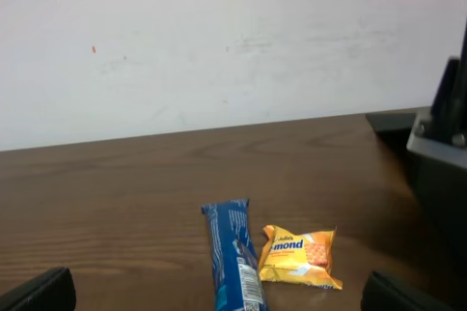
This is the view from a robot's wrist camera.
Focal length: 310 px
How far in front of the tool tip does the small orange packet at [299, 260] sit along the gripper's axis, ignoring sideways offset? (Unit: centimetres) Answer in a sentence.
Along the tool axis, the small orange packet at [299, 260] sits beyond the tool tip by 14.4 cm.
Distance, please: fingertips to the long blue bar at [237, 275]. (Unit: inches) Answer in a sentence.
From the end effector fingertips to the long blue bar at [237, 275] it is 6.5 in.
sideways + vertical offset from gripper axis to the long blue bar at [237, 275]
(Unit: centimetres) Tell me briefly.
It's 1.8 cm to the right and 11.1 cm down.
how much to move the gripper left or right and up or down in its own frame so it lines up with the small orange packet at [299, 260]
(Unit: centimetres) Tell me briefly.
It's 7.4 cm to the right and 11.7 cm down.
